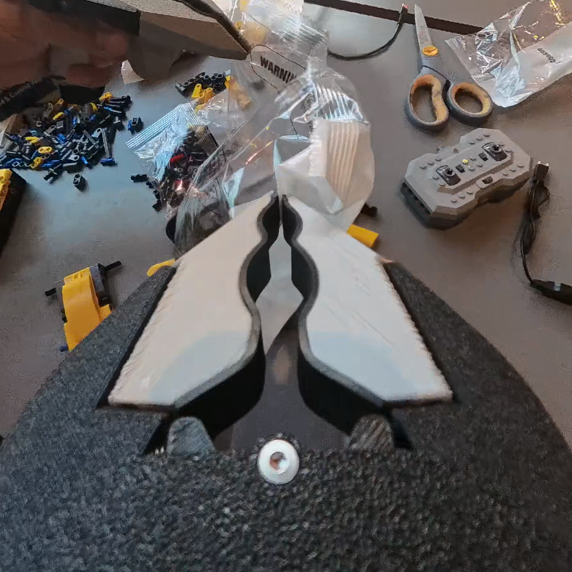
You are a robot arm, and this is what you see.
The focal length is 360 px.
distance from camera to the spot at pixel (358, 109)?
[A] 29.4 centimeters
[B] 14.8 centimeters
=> [B]
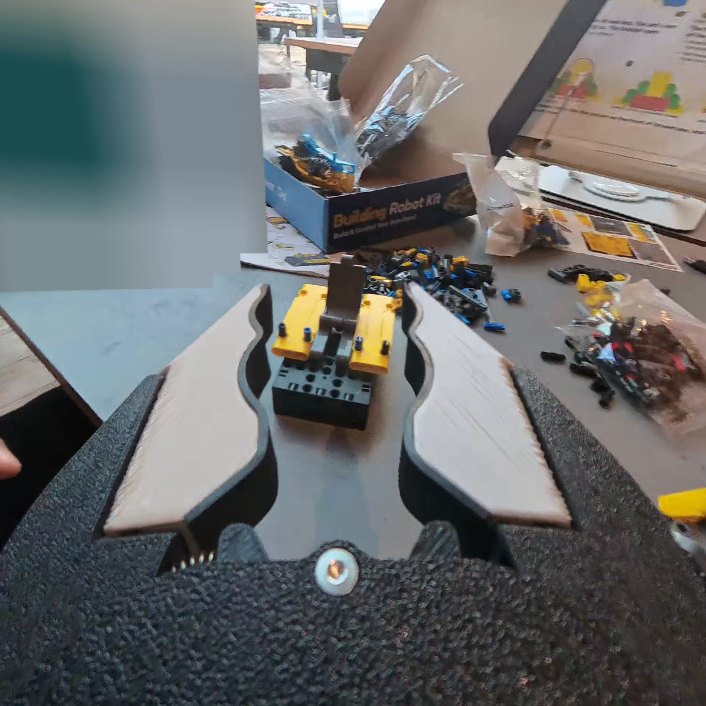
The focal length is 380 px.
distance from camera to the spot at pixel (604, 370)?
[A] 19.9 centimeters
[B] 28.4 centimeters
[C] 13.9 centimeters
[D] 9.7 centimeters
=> [B]
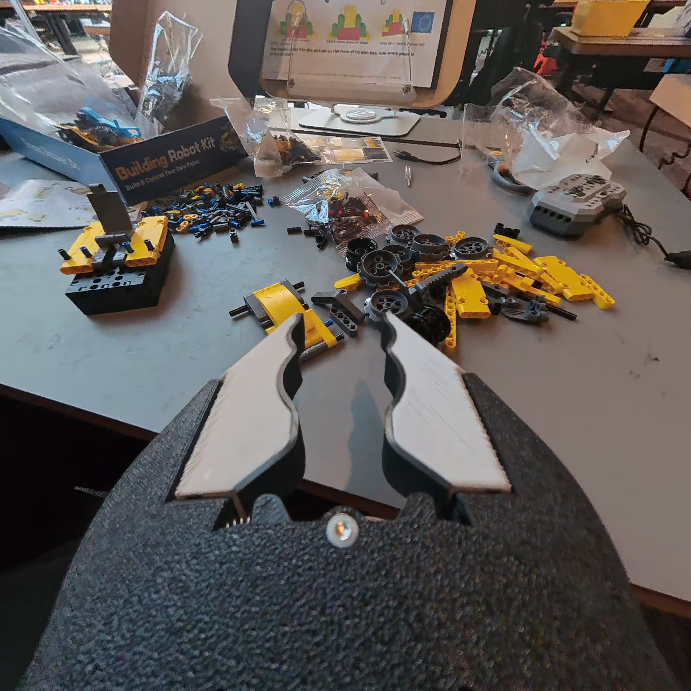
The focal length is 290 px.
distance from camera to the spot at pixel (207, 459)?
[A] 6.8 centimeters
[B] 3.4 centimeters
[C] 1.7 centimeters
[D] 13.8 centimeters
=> [A]
